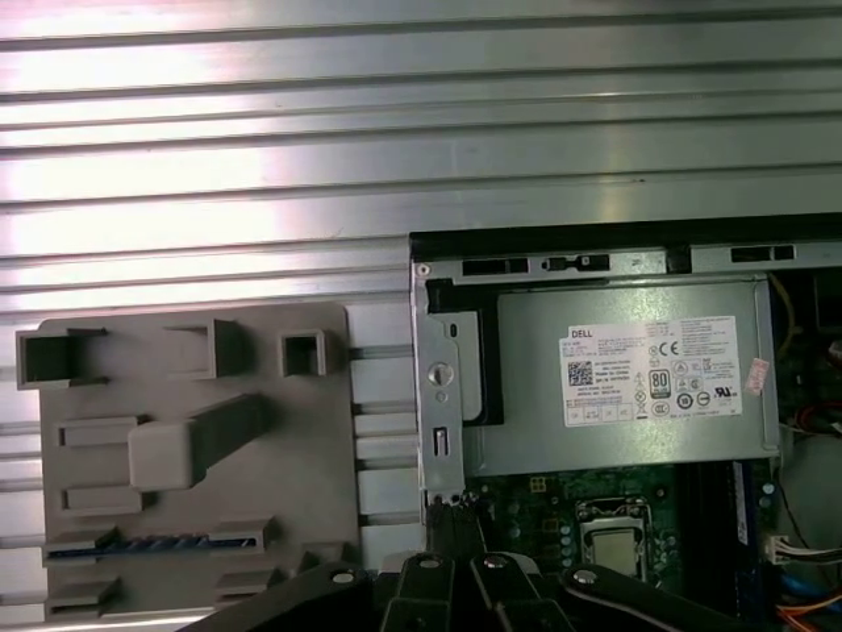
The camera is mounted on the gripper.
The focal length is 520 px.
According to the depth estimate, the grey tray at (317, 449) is 37 centimeters from the camera.
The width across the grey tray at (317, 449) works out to 22 centimeters.
